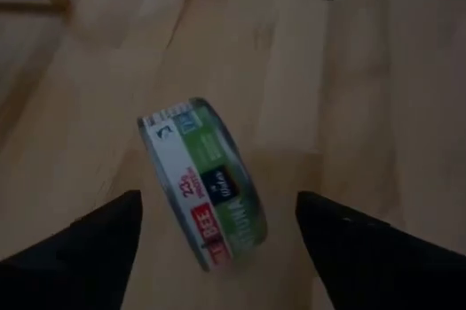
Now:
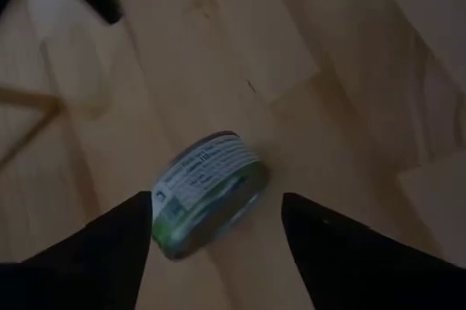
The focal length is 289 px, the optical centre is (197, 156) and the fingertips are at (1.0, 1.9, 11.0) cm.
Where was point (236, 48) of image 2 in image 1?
[260, 87]
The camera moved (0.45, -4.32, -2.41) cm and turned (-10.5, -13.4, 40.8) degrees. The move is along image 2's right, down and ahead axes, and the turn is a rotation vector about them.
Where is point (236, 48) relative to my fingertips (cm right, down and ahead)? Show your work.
Match in image 1: (260, 87)
Lens distortion: small
With the camera's turn undone = (260, 87) rotated by (10.5, 13.4, -40.8) degrees = (247, -28)
Parallax in y = -28 - 48 = -76 px
Pixels from centre = -28 - 156 = -184 px
Depth = (focal length · move down - pixels from centre · move ahead) / parallax = (289 · (-4.32) - (-184) · (-2.41)) / (-76) = (-1248.48 - 443.44) / (-76) = -1691.92 / (-76) = 22.3 cm
Right of the camera = (x - centre x) · depth / focal length = (236 - 197) · 22.3 / 289 = 3.0 cm
Down from the camera = (y - centre y) · depth / focal length = (48 - 156) · 22.3 / 289 = -8.3 cm
From the fingertips = (right, down, depth) - fingertips = (3.0, -8.3, 22.3) - (1.0, 1.9, 11.0) = (2.0, -10.2, 11.3) cm
Between the fingers? no
